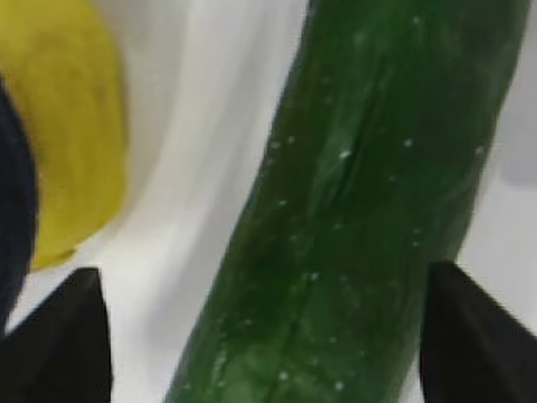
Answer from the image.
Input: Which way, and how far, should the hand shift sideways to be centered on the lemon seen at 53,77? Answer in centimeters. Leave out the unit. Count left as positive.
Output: +4.8
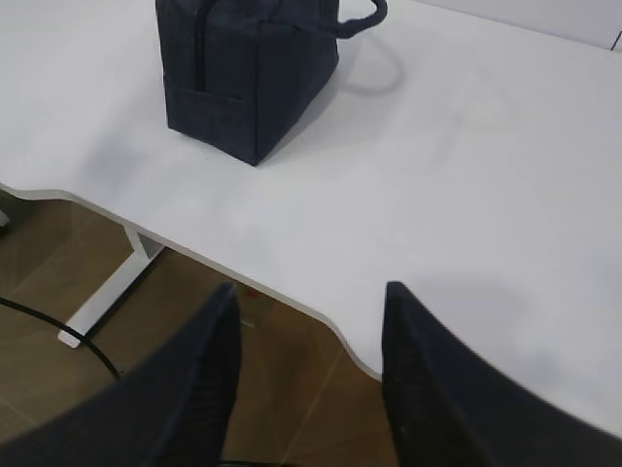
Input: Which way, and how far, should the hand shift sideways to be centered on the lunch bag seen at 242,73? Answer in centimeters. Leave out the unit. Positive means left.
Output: +5.6
